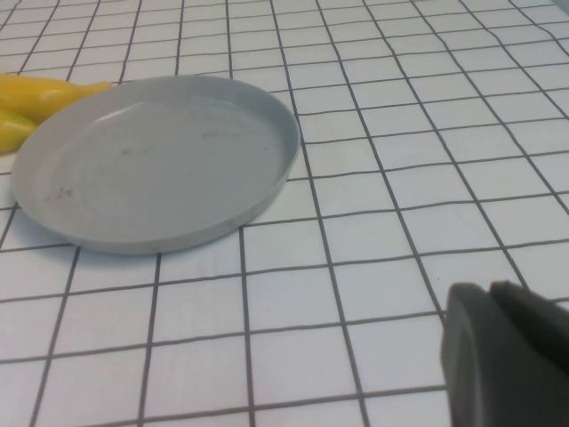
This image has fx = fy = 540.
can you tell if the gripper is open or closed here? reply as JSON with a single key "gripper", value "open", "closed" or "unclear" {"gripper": "unclear"}
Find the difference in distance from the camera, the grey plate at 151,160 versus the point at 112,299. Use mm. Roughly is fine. The grey plate at 151,160 is farther by 89 mm.
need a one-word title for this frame Tabletop
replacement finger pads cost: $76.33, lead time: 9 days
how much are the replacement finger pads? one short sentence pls The replacement finger pads cost $76.33.
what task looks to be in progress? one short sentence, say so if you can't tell It's not clear from this one frame, though it may be a tabletop pick-and-place.
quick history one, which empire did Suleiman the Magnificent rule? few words The Ottoman Empire
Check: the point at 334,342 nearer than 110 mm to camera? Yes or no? no
